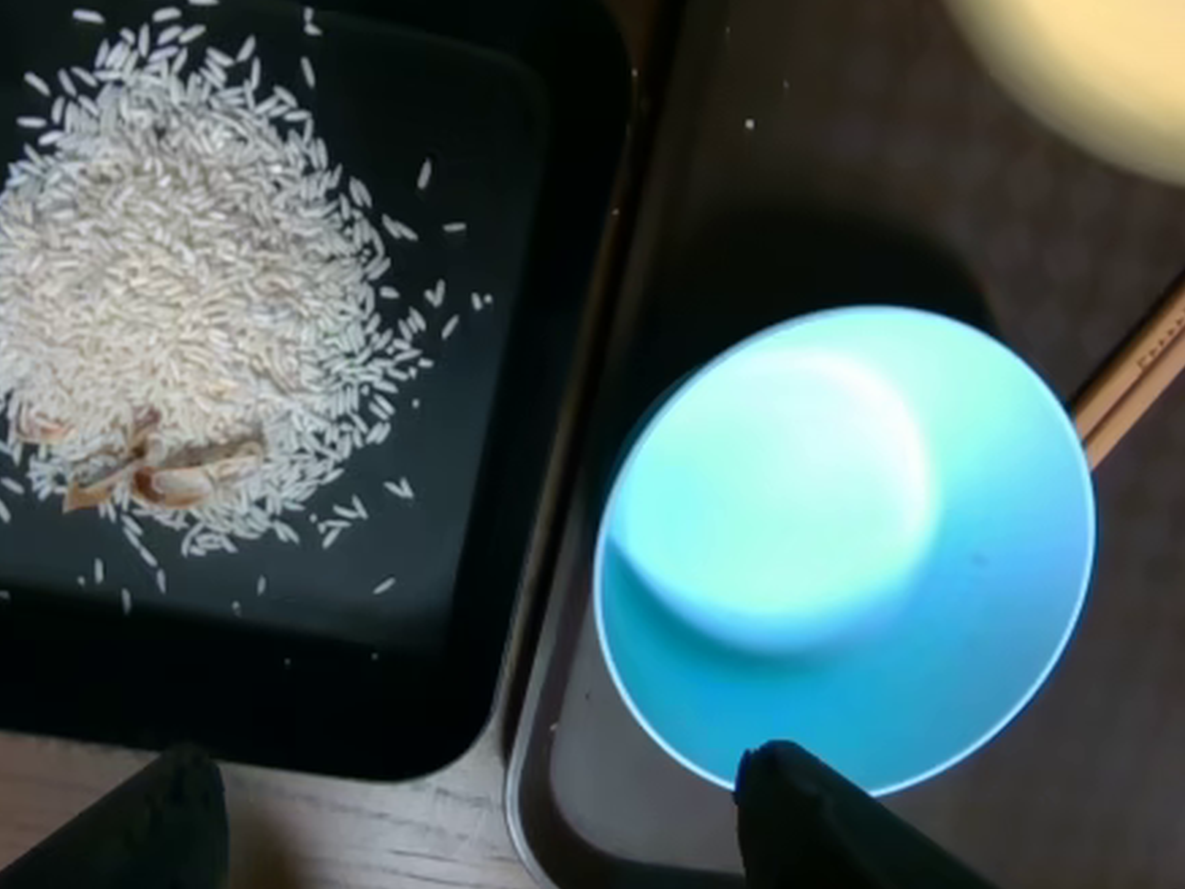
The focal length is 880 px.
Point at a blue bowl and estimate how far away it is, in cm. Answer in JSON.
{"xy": [844, 540], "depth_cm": 25.0}
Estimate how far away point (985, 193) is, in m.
0.23
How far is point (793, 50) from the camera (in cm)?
22.0
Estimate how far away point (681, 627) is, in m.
0.25
